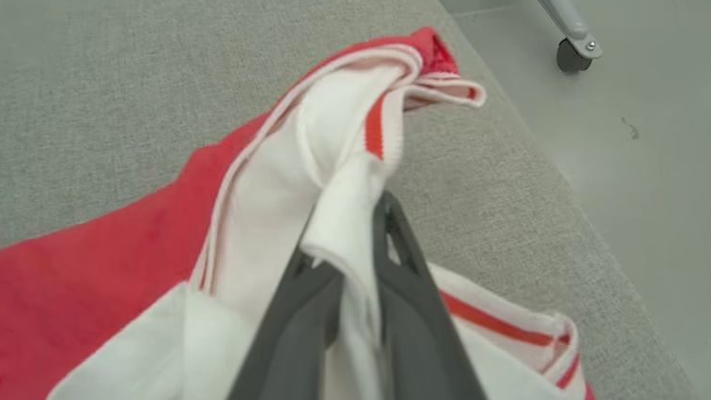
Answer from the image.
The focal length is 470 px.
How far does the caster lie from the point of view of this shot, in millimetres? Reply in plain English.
About 838 mm.

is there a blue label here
No.

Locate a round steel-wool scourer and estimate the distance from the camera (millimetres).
I don't see a round steel-wool scourer.

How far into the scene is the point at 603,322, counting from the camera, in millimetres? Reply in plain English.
Somewhere near 242 mm.

